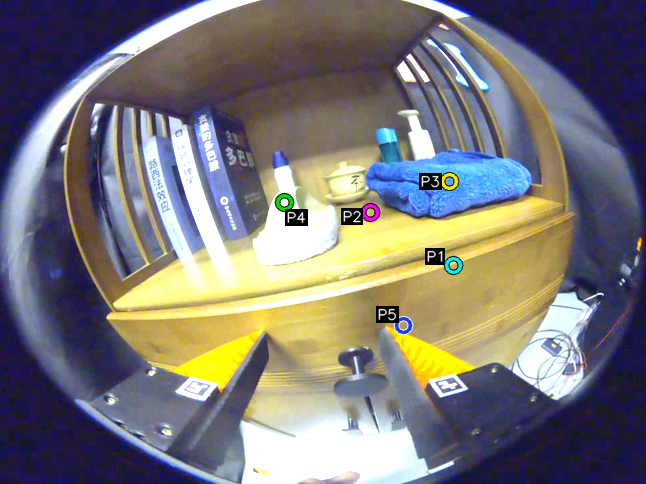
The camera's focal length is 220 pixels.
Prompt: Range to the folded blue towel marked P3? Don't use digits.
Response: one hundred sixty-four millimetres

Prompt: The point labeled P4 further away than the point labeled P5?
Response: yes

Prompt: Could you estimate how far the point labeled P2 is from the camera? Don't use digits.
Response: two hundred seventy-three millimetres

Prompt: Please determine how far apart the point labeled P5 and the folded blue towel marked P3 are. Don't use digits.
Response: one hundred forty-two millimetres

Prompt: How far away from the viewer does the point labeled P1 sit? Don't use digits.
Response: one hundred twenty-three millimetres

